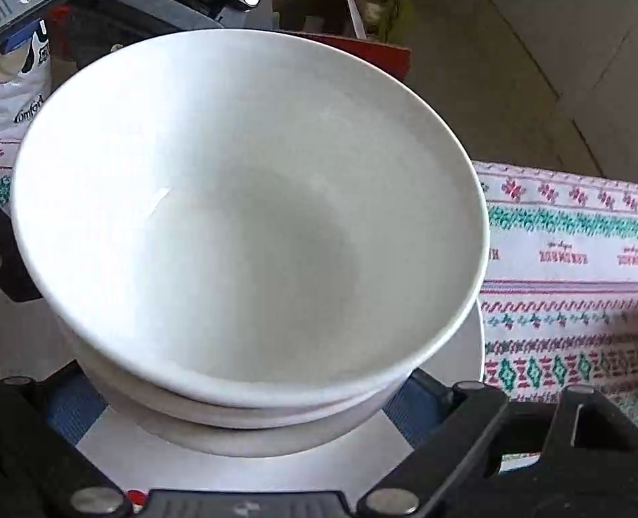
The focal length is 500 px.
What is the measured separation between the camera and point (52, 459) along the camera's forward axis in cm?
6.1

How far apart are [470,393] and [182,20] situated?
0.14 meters

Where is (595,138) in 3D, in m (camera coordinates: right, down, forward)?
(0.690, -0.281, 1.072)

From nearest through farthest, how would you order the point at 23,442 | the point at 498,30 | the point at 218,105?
the point at 23,442, the point at 218,105, the point at 498,30

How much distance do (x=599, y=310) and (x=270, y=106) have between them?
23.4 centimetres

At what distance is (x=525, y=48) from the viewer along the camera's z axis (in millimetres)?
1287

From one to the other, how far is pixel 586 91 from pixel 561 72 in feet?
0.38

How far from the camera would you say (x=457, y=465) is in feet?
0.23

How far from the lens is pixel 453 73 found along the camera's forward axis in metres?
1.30

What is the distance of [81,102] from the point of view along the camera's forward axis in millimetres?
105

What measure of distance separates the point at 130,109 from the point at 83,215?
0.03 meters

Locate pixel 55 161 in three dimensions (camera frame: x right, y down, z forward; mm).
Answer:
(-58, -22, 99)

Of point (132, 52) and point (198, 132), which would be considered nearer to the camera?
point (132, 52)

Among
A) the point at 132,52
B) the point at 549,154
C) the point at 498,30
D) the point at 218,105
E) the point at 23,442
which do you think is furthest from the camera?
the point at 498,30

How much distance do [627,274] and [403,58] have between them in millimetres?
533

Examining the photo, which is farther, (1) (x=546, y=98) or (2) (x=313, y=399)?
(1) (x=546, y=98)

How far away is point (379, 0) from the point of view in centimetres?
106.7

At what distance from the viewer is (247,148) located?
14.4 cm

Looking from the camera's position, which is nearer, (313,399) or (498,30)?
(313,399)

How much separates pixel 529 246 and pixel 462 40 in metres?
1.34

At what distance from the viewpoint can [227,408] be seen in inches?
3.29

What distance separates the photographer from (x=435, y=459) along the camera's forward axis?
0.07 m

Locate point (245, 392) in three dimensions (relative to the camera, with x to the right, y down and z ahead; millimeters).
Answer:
(-11, 21, 75)
